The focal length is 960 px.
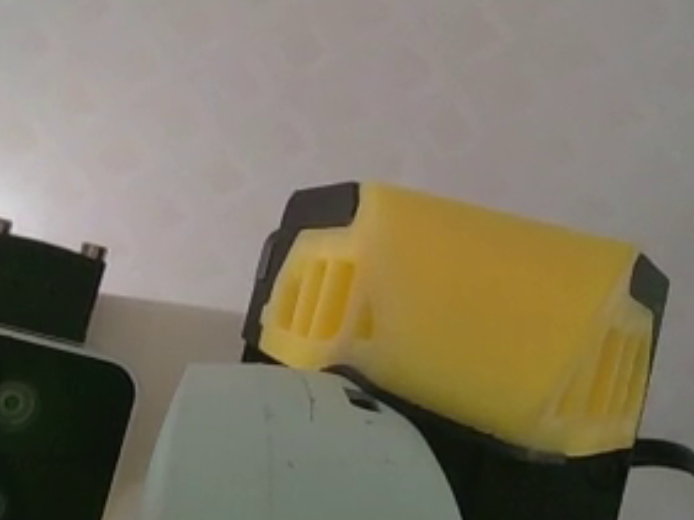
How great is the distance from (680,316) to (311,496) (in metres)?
0.687

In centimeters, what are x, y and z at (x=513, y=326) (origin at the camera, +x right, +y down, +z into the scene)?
(1.8, 0.7, 10.4)

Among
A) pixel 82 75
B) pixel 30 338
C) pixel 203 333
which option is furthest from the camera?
pixel 82 75

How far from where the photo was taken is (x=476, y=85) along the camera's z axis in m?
0.668

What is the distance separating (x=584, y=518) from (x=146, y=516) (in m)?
0.103

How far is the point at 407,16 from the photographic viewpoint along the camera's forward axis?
0.654 m

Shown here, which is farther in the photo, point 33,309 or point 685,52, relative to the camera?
point 685,52

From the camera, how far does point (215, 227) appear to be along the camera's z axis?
0.691m

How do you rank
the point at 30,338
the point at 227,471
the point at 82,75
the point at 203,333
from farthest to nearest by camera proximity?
the point at 82,75
the point at 203,333
the point at 30,338
the point at 227,471

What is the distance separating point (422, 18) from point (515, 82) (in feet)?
0.257

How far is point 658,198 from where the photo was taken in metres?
0.693

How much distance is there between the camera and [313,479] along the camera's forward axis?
0.259ft

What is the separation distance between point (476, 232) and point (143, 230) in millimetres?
603

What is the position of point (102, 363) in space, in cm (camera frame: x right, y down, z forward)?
(-4.2, 1.8, 16.3)

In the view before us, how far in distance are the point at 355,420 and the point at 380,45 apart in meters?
0.594

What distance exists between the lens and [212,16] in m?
0.650

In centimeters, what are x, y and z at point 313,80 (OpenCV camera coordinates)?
(-2.4, -12.4, 66.3)

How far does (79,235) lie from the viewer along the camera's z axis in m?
0.690

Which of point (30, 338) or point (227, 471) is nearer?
point (227, 471)

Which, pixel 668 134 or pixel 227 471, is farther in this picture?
pixel 668 134

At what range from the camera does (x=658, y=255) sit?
2.313 feet

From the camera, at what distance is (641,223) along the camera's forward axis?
2.291 feet
